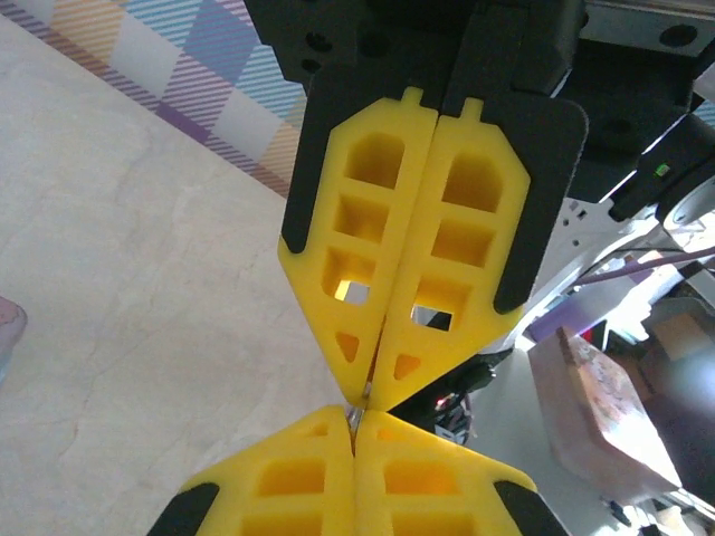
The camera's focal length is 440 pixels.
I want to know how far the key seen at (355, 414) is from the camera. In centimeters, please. 8.6 centimeters
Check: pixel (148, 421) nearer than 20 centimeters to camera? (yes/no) No
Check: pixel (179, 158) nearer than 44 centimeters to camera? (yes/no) No
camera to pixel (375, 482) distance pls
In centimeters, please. 6.4 centimeters
